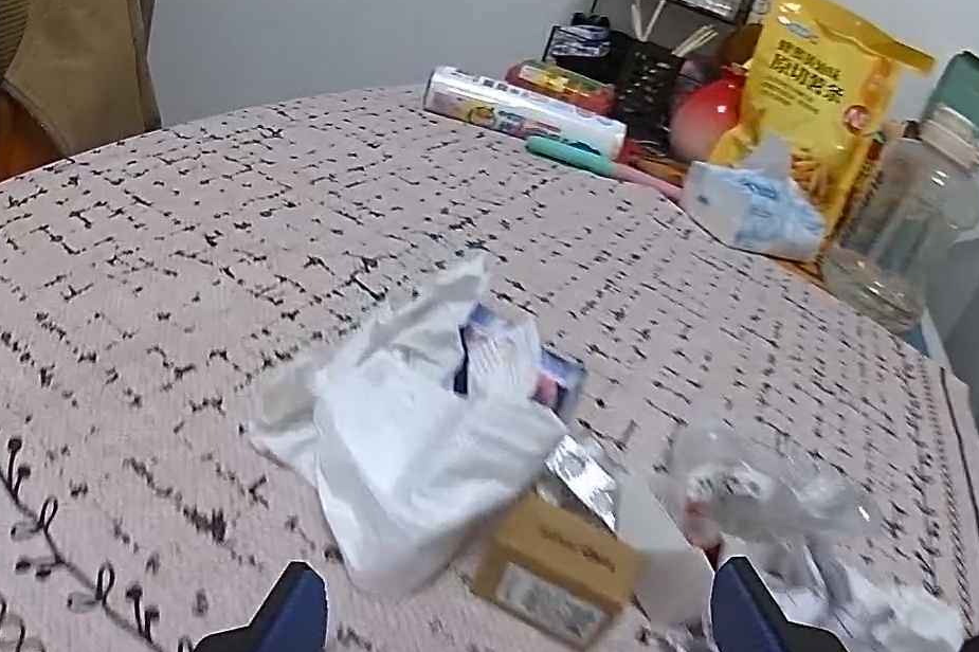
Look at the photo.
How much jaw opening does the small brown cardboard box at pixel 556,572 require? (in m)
around 0.045 m

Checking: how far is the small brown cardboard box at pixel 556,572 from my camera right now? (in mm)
around 193 mm

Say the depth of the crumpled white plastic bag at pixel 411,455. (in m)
around 0.187 m

